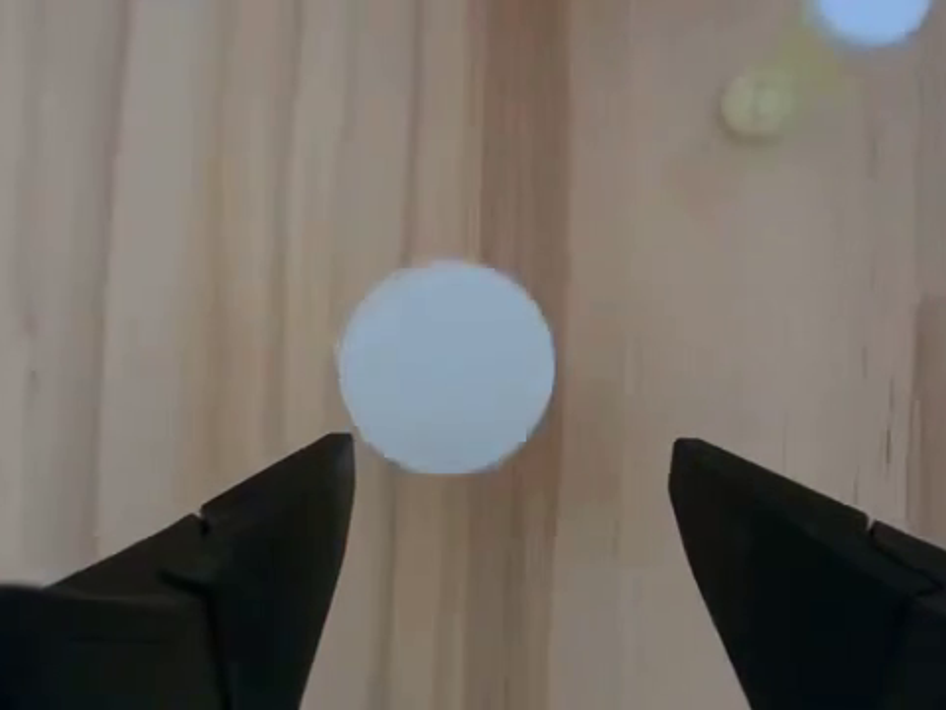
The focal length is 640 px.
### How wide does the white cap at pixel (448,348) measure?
4.4 cm

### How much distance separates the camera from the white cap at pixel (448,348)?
13.0 cm

